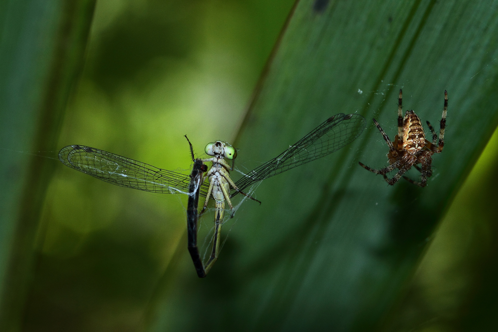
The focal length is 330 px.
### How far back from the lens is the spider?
1.8 inches

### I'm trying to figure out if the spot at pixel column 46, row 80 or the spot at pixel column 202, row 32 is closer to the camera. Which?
the spot at pixel column 46, row 80

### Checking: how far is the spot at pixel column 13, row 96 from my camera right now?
1.3 inches

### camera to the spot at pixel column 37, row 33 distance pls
1.2 inches

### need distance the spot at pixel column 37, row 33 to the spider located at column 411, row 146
1.8 inches

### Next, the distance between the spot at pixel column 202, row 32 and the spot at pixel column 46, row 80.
1.5 inches

